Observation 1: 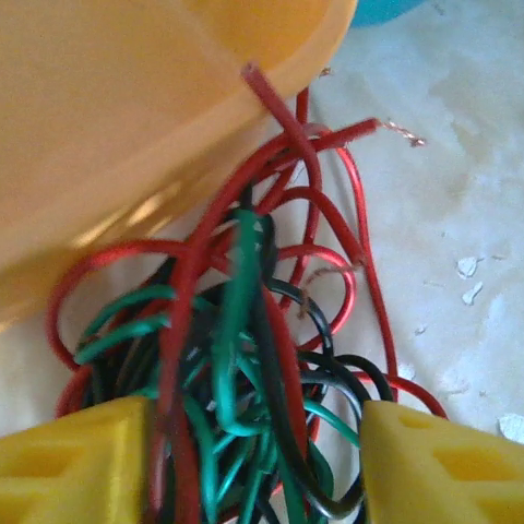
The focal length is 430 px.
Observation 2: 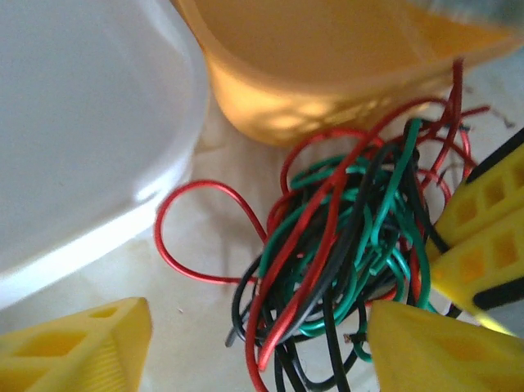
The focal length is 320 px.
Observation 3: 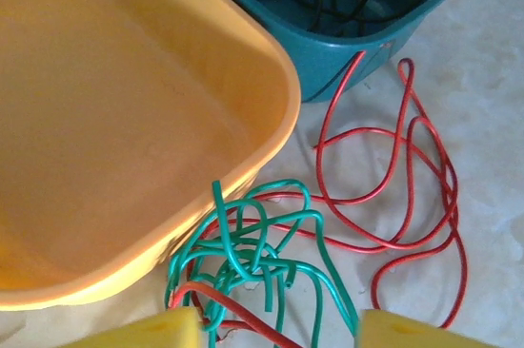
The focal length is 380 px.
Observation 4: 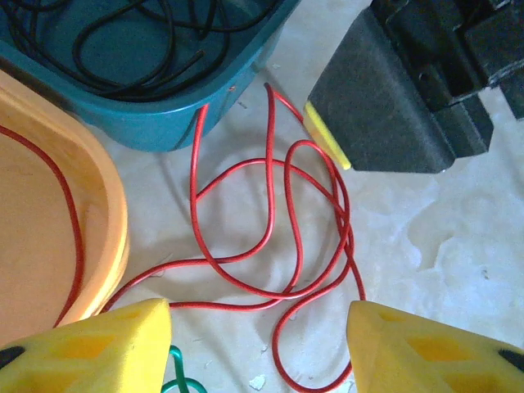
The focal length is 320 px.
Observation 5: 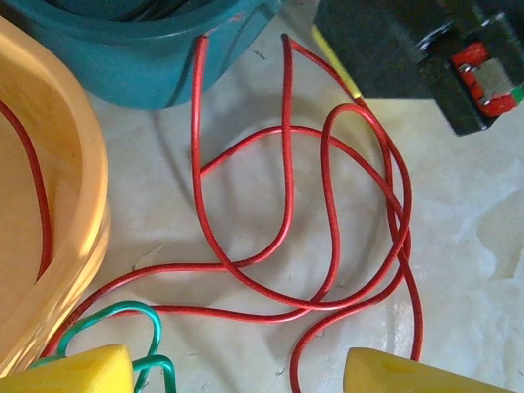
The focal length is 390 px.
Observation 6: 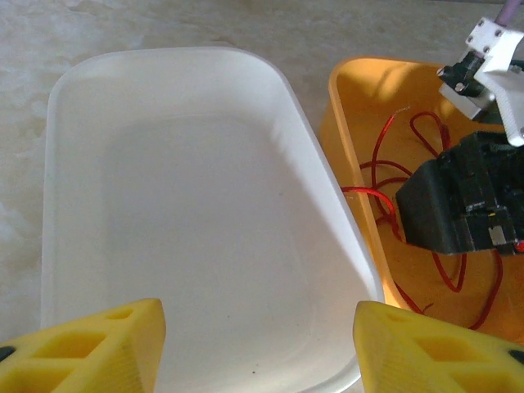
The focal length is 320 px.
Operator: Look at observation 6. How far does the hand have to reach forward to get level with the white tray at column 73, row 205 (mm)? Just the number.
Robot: 91
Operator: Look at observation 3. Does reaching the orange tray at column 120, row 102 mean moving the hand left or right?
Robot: left
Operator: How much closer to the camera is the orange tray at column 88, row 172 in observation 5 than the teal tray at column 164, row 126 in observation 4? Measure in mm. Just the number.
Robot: 45
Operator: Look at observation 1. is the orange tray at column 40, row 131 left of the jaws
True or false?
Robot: True
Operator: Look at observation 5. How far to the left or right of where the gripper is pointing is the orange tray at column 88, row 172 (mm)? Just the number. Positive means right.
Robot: -38
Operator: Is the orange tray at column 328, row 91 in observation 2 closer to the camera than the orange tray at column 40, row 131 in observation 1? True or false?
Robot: True
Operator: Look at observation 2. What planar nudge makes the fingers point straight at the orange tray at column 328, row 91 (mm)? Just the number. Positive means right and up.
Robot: 24, 56
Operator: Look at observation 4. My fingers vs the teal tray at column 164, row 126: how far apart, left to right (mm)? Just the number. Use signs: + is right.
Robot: -42
